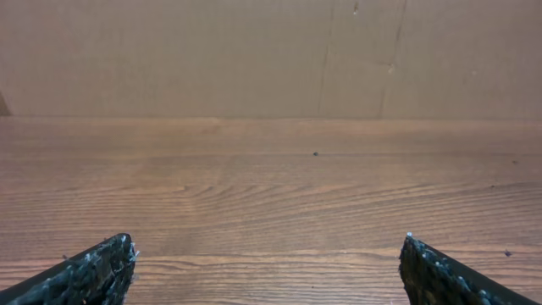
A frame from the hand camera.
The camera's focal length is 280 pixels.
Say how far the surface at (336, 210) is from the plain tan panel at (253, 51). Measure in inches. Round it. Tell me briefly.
Looks like 14 inches.
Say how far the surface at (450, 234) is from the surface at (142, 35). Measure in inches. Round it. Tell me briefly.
Looks like 24 inches.
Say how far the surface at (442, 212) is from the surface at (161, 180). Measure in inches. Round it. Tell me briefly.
Looks like 16 inches.
